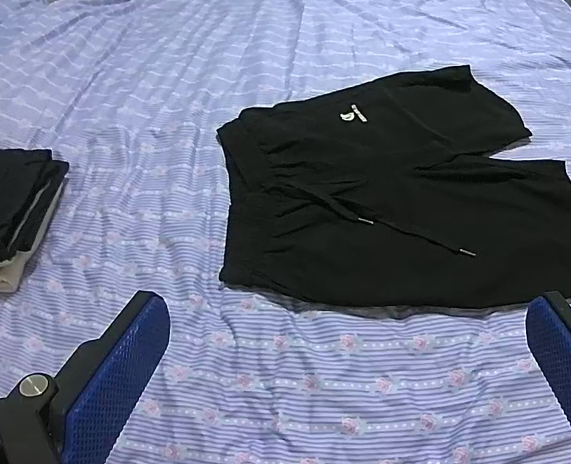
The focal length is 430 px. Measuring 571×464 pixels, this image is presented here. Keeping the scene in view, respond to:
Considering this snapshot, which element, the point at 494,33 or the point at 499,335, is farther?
the point at 494,33

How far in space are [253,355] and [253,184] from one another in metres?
0.267

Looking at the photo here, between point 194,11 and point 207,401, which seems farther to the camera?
point 194,11

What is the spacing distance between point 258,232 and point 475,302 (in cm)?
30.4

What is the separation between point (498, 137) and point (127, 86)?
79.2 centimetres

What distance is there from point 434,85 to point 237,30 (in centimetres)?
55.4

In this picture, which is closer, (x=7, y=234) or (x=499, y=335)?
(x=499, y=335)

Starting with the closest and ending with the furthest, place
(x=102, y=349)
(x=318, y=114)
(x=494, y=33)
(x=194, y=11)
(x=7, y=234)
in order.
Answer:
(x=102, y=349) → (x=7, y=234) → (x=318, y=114) → (x=494, y=33) → (x=194, y=11)

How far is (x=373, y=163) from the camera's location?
65.2 centimetres

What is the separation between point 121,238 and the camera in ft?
2.108

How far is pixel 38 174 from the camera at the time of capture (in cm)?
65.4

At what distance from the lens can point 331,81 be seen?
827 millimetres

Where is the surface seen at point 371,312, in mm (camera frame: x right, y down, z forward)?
(104, 102, 521)

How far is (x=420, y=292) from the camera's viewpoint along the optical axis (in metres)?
0.514

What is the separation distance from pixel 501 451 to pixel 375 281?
0.263 m

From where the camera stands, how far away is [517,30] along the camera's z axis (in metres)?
0.946

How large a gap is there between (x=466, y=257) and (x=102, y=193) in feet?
1.938

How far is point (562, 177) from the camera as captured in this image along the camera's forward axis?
0.594 metres

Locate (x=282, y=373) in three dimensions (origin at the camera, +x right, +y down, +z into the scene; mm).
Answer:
(-7, 166, 488)

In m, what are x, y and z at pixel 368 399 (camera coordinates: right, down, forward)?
(0.088, 0.193, 0.458)

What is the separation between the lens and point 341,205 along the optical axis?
0.602 m

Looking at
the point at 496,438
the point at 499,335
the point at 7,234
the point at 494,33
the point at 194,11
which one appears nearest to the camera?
the point at 496,438

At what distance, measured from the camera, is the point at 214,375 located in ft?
1.626
